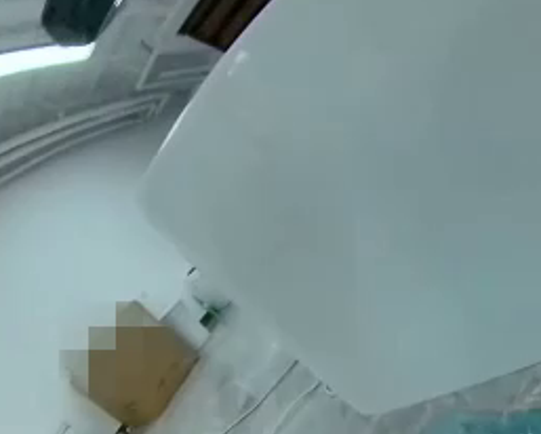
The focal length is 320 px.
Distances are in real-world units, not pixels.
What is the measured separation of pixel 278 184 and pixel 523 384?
441 mm

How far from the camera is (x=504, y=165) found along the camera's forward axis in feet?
0.906

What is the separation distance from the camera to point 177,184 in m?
0.452

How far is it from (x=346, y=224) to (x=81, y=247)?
133.88 inches

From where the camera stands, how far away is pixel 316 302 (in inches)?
17.34

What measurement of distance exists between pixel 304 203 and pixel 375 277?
0.130 meters

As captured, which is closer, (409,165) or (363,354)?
(409,165)

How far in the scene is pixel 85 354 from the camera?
1882mm

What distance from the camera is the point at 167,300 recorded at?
3319mm

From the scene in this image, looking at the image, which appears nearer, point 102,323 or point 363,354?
point 363,354

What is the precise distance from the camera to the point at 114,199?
12.125 ft

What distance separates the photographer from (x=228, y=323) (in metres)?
2.507

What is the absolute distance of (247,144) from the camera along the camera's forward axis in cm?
38.6

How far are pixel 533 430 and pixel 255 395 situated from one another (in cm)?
91.3

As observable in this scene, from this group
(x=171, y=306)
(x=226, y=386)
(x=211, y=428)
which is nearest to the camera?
(x=211, y=428)

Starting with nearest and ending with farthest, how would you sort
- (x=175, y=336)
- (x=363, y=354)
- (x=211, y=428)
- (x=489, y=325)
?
(x=489, y=325) < (x=363, y=354) < (x=211, y=428) < (x=175, y=336)

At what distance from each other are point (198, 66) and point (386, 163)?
5.217 m

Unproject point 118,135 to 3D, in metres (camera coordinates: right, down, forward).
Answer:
(-1.972, -1.109, 4.270)

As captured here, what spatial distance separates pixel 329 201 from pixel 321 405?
54.1cm

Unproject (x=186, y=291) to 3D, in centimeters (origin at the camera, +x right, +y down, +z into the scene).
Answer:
(-95.5, 79.4, 351.8)

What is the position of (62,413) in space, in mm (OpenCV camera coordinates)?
(-1776, 1420, 2098)

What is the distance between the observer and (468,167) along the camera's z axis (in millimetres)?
293
